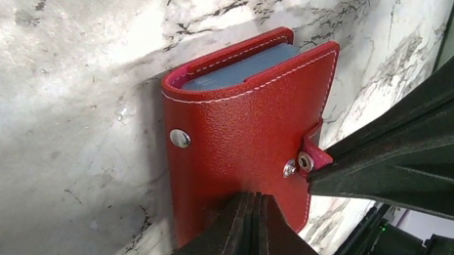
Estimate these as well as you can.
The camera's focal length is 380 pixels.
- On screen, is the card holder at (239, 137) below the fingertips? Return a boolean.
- false
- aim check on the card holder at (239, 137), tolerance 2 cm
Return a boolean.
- false
